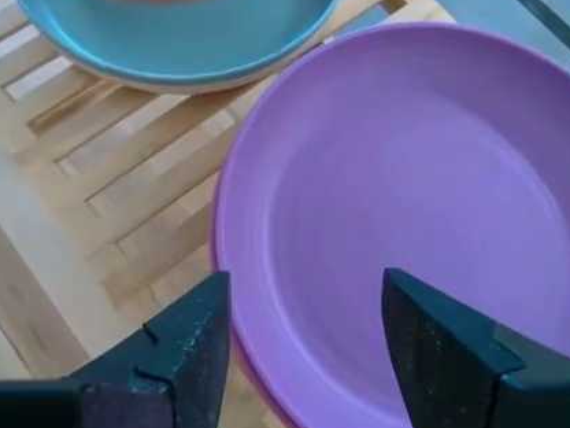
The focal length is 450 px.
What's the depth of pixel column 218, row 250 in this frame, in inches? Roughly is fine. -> 7 in, roughly.
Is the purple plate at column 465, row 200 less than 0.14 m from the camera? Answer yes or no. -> no
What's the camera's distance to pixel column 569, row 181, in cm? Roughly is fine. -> 21 cm.
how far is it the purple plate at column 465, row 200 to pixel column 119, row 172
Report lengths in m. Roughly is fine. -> Just about 0.17 m.
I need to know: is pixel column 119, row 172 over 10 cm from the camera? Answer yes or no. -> yes
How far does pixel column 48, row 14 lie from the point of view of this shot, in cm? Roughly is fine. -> I'd estimate 22 cm.
